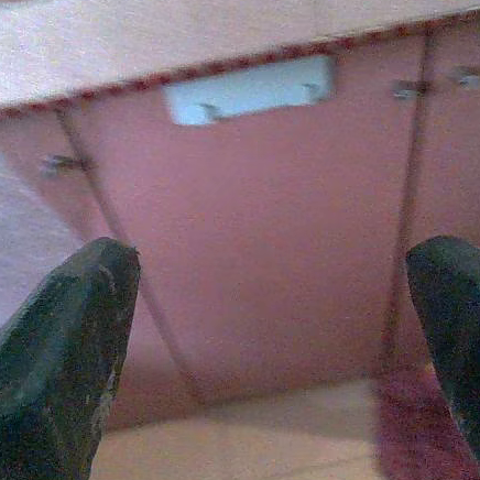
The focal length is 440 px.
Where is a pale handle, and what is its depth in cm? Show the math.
Position in the image: (246, 90)
Edges: (169, 107), (332, 76)
Size in pixels = sqrt((332 - 169)^2 + (107 - 76)^2) = 166 px
Real size: about 15.4 cm
Depth = focal length * real size / size in pixels = 440 * 15.4 / 166 = 40.8 cm
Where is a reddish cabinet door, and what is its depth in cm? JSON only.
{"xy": [252, 241], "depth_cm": 56.2}
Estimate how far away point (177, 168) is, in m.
0.465
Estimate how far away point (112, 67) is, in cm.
35.1
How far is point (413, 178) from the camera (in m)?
0.524
